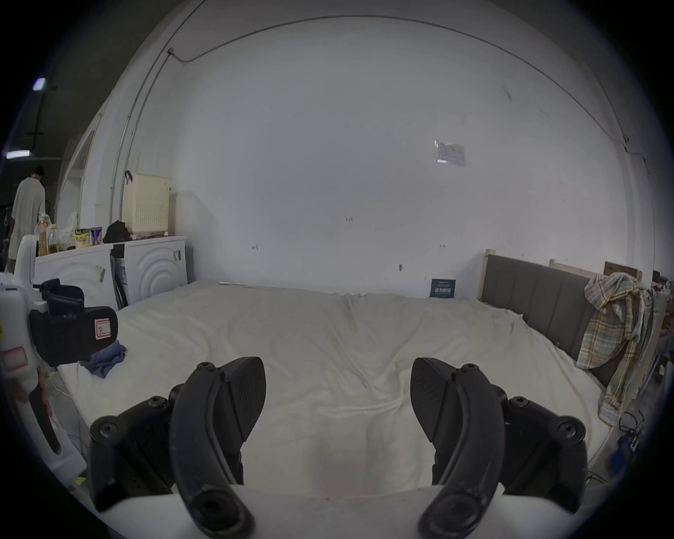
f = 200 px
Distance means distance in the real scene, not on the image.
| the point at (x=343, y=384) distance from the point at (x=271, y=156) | 54.7in. |
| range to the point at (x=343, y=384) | 17.2in. |
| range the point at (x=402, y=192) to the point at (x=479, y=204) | 22.2in. |
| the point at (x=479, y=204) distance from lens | 42.5in. |
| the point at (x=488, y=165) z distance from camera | 40.0in. |
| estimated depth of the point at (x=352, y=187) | 46.2in. |
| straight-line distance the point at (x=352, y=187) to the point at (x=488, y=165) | 39.8in. |
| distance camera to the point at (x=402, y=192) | 44.9in. |
